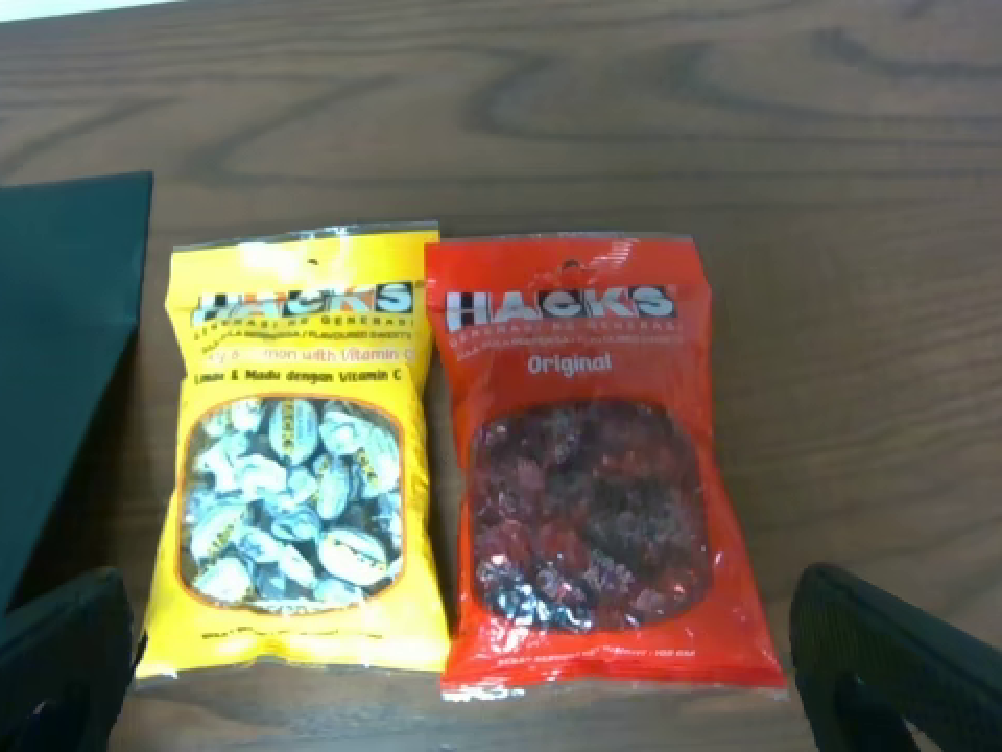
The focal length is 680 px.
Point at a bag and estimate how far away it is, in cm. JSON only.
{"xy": [608, 594], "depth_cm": 22.4}
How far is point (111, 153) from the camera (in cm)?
33.0
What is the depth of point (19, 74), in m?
0.351
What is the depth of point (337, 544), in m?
0.237
